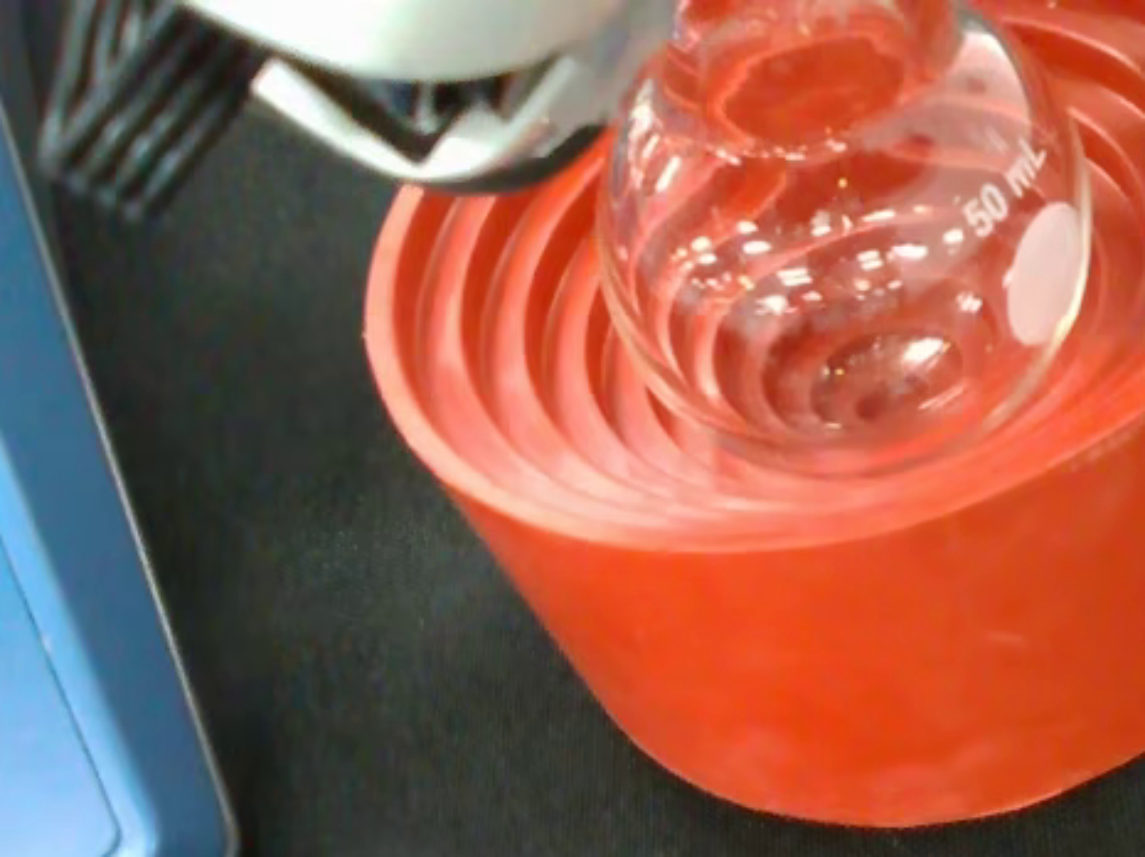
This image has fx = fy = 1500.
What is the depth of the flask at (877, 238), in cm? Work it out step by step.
Real size ≈ 4.7 cm
Edges: (602, 238), (1089, 238)
Size in the image = 1089 − 602 = 487 px
Distance from the camera = focal length × real size ÷ size in the image = 1500 × 4.7 ÷ 487 = 14.5 cm
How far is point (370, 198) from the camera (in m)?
0.242
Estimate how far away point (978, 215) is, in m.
0.142
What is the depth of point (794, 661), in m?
0.134
